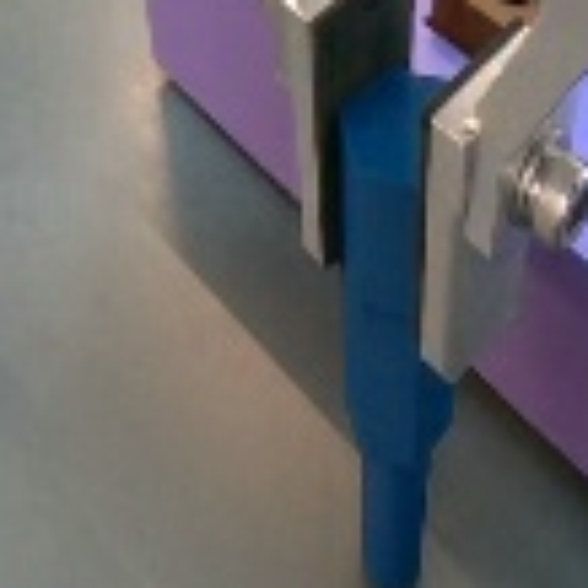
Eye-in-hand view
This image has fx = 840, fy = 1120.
Q: Next, the distance between pixel (585, 493) and pixel (347, 569).
Options: 6.5 cm | 13.3 cm
A: 6.5 cm
Q: How far is pixel (347, 569) from where the picture was taken?
Options: 20.5 cm | 61.3 cm | 11.9 cm | 35.5 cm
A: 20.5 cm
Q: Let me know whether pixel (407, 272) is farther from the camera than 8 cm.
Options: Yes | No
A: Yes
Q: what's the gap in depth from pixel (585, 493) to pixel (137, 18)
Options: 45.7 cm | 22.5 cm | 11.1 cm
A: 11.1 cm
